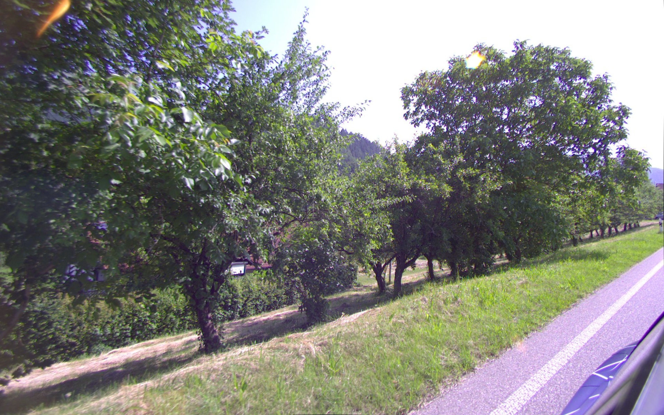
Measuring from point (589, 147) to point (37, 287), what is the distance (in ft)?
98.2

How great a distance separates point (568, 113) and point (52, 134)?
12685mm

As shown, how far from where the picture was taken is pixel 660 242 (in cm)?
1502

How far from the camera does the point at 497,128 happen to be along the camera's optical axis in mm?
12933

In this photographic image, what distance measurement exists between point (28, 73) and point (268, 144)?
3.07m

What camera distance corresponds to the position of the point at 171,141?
10.9 feet

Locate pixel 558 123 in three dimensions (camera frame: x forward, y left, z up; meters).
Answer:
(10.65, -7.16, 2.38)

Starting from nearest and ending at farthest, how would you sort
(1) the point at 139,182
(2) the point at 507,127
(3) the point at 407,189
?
(1) the point at 139,182 → (3) the point at 407,189 → (2) the point at 507,127

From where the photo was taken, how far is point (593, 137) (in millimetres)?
10913

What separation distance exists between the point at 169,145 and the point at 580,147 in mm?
12383

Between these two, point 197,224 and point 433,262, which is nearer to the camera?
point 197,224

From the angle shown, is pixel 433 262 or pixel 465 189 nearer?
pixel 465 189

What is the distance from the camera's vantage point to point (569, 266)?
827 cm

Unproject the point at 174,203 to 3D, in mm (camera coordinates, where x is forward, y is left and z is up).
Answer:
(4605, 2052, -1)

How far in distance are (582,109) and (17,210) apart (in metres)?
15.3

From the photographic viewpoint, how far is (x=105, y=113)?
9.74 ft

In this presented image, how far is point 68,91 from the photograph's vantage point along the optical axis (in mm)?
3132

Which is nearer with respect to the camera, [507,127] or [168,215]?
[168,215]

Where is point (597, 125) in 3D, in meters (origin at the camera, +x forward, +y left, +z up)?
(10.80, -8.48, 2.36)

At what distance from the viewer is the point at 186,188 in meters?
4.16

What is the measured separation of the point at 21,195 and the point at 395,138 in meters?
8.86

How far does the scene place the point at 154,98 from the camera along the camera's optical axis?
3384 mm

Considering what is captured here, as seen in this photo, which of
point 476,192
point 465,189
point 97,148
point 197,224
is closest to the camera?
point 97,148
